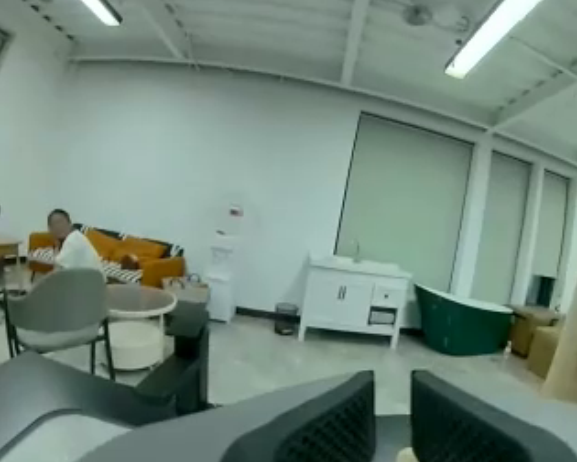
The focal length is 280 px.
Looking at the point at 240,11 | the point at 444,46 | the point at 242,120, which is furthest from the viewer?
the point at 242,120

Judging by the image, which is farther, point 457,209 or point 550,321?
point 457,209

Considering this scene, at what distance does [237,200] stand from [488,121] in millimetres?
3365

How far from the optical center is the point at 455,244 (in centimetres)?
328.8

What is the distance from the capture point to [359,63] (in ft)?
9.616

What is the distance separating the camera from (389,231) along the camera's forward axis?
11.015 feet

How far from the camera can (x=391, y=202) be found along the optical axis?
3.358 metres

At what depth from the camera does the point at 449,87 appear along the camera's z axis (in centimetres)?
275.9

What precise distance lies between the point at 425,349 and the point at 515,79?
3.255 meters

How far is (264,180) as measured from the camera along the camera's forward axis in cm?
342.5

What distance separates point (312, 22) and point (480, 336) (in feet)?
12.825

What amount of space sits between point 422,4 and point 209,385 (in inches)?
119.95

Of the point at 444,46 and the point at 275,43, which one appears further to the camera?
the point at 275,43

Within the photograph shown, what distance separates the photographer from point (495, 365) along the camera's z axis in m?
2.225

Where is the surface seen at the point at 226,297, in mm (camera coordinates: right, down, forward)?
(-685, 705, 3091)

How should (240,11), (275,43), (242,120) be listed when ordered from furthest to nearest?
1. (242,120)
2. (275,43)
3. (240,11)

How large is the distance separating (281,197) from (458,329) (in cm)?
257.5

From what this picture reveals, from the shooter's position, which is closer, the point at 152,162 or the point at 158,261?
the point at 158,261

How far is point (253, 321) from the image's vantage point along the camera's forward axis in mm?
3229

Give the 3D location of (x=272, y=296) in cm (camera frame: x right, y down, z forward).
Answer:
(-21.4, 76.9, 339.0)

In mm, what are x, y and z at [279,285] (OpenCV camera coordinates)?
(-122, 638, 3384)

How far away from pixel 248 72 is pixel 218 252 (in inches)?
88.91

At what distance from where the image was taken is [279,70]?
10.512 ft
